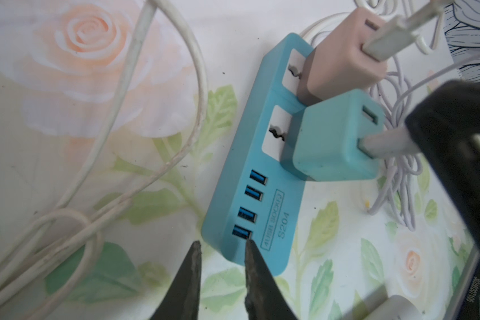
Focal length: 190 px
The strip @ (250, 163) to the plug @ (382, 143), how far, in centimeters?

around 6.4 centimeters

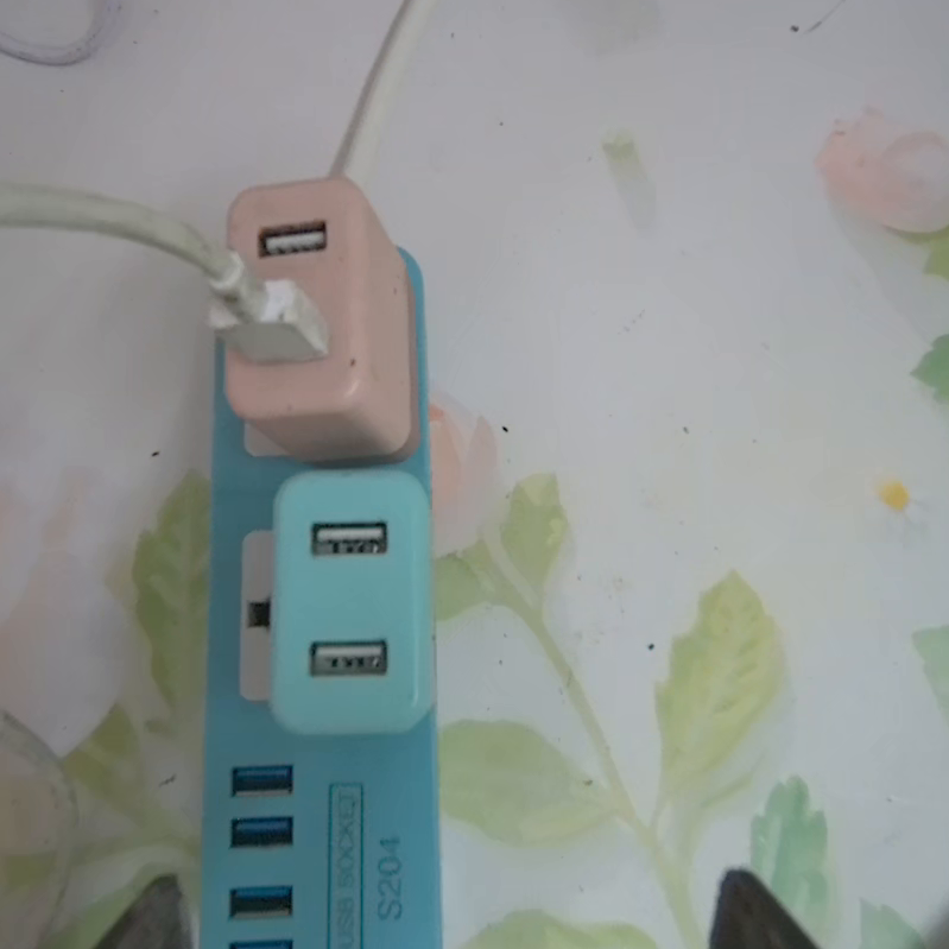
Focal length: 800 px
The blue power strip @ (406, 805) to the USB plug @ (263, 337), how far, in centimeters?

around 9.6 centimeters

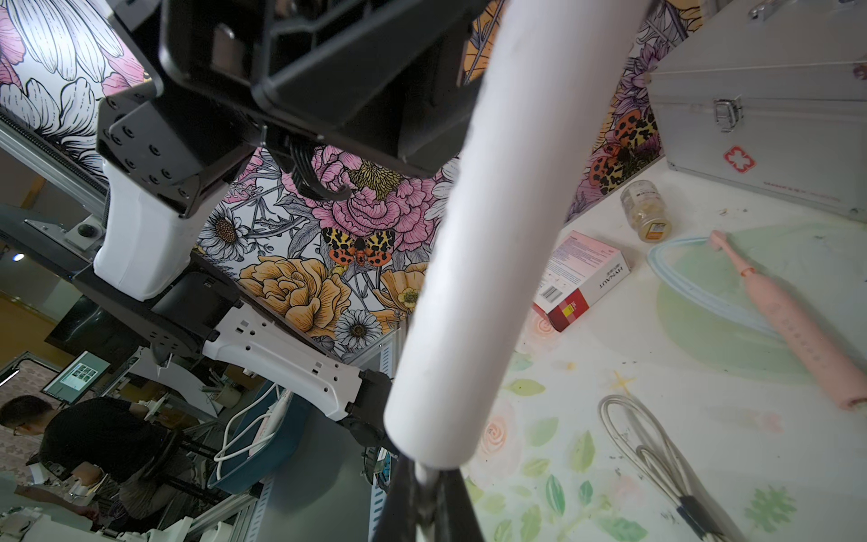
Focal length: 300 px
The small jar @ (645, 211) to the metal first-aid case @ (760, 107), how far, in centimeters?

around 14.1 centimeters

